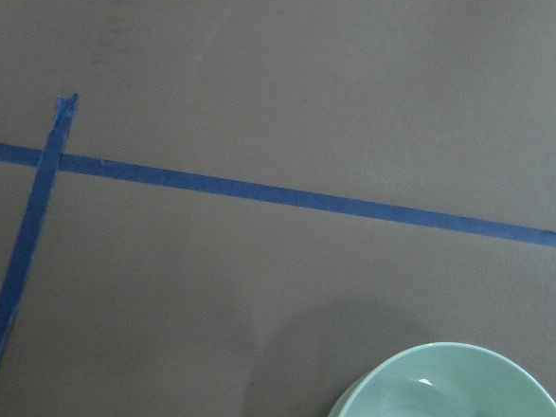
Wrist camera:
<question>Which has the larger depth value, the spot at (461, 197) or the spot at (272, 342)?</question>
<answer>The spot at (461, 197).</answer>
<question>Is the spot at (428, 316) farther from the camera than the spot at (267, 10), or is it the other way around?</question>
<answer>The spot at (267, 10).</answer>
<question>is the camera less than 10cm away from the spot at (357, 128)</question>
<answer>Nope.</answer>
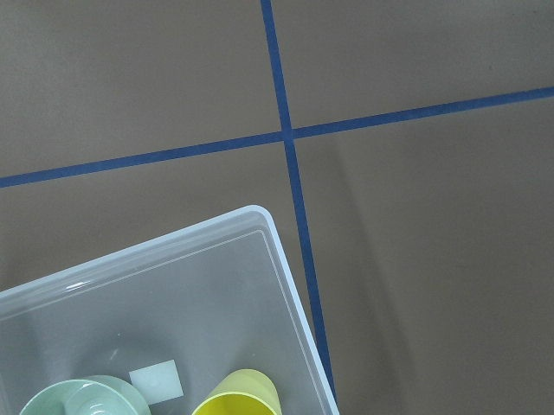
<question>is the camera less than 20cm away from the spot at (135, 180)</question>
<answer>Nope.</answer>
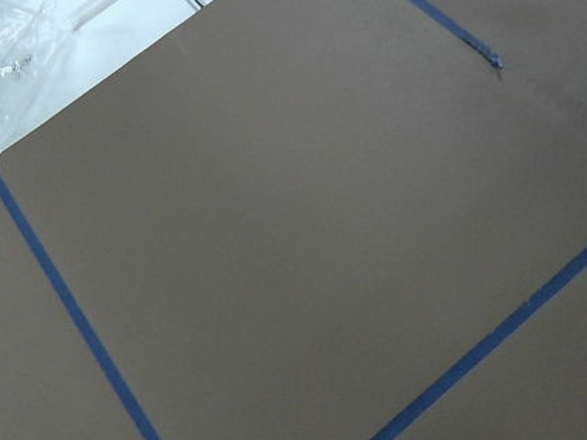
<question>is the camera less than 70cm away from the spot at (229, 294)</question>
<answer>Yep.</answer>
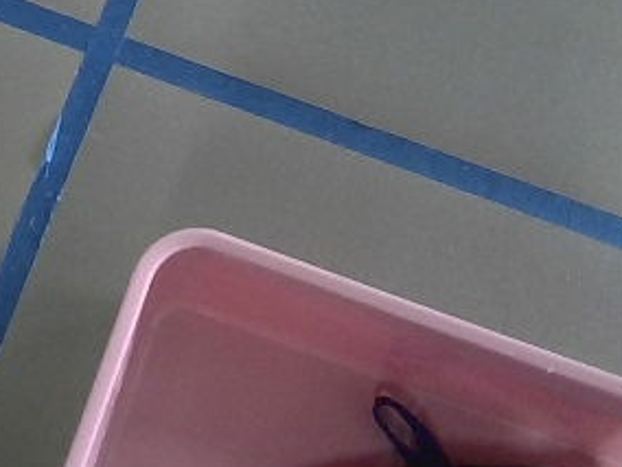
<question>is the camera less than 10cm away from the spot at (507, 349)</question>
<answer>Nope.</answer>
